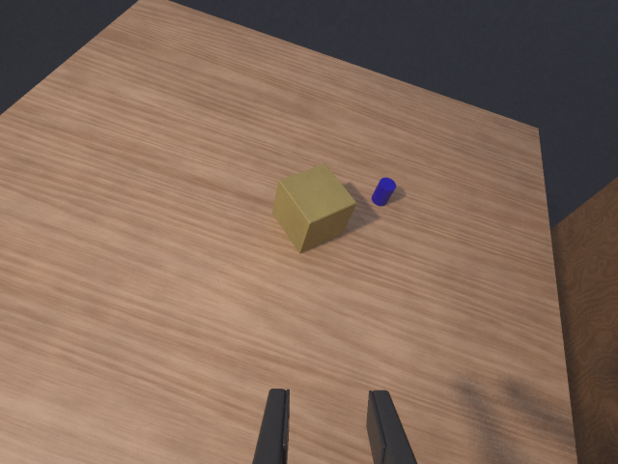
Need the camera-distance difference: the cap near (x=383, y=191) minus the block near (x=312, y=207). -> 0.079 m.
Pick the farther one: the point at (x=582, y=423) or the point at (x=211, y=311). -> The point at (x=582, y=423).
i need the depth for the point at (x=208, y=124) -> 0.526 m.
